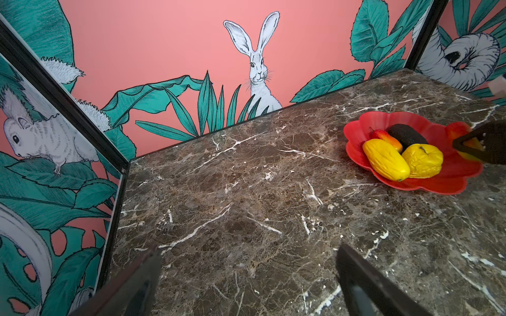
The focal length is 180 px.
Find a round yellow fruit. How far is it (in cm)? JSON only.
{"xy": [422, 156], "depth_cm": 36.8}
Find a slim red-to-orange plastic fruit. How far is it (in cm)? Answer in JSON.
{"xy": [380, 134], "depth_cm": 45.7}
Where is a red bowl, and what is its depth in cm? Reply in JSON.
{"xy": [448, 183], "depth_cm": 35.5}
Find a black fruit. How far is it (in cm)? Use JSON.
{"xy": [401, 132], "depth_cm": 44.1}
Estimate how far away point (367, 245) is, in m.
0.335
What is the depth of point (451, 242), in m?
0.317
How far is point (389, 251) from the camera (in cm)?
32.3
